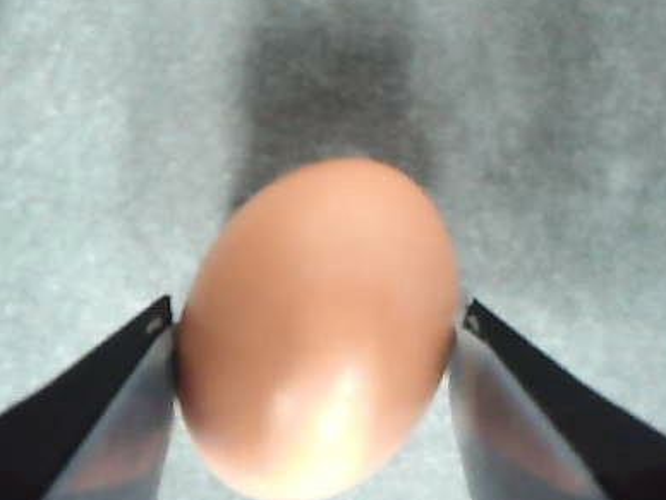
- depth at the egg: 4.1 in
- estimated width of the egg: 1.5 in
